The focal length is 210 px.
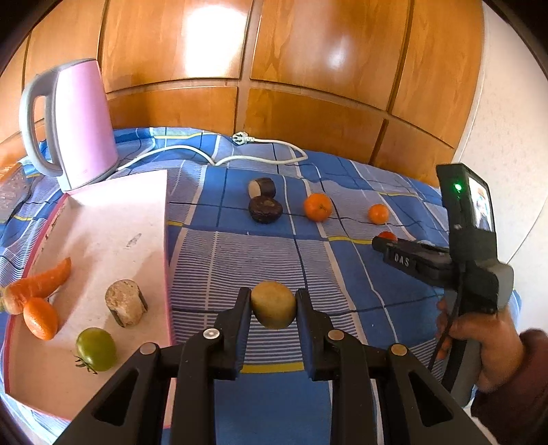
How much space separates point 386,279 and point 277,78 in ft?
1.49

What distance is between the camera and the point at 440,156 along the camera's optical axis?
53.4 centimetres

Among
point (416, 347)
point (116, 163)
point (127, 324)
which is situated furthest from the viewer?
point (116, 163)

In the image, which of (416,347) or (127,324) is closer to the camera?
(127,324)

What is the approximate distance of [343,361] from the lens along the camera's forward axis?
6.2 centimetres

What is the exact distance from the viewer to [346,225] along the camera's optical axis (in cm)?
29.4

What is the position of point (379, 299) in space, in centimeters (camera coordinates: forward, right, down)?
(19.9, 11.6, 6.6)

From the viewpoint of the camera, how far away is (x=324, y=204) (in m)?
0.27

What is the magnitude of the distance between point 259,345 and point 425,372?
12.5cm

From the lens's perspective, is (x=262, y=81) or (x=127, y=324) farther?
(x=262, y=81)

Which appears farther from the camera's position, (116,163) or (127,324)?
(116,163)

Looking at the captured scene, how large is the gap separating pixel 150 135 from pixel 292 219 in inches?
15.68

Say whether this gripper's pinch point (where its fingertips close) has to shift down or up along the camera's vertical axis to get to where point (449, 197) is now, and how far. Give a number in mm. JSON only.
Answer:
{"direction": "up", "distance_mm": 67}

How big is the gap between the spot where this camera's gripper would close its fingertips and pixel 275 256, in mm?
98

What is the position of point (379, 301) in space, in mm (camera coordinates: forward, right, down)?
(197, 115, 67)

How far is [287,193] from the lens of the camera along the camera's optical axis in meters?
0.33

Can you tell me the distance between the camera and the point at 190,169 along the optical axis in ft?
1.01

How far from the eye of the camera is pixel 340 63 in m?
0.35

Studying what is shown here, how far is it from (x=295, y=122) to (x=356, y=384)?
0.52 meters

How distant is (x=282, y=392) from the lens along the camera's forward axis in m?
0.12

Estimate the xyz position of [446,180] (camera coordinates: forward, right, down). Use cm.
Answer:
(11.9, 13.8, -4.6)

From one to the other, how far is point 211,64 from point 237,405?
1.825 feet

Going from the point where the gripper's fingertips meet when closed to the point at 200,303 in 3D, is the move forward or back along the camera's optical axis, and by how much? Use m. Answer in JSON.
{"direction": "forward", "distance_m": 0.036}

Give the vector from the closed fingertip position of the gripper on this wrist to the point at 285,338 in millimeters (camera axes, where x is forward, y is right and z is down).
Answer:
(25, 11, 46)

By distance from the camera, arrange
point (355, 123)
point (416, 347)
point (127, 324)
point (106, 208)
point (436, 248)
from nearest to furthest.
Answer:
point (127, 324)
point (416, 347)
point (436, 248)
point (106, 208)
point (355, 123)

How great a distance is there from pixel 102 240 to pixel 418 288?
39.2 cm

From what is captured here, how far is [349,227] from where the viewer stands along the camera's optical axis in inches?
11.50
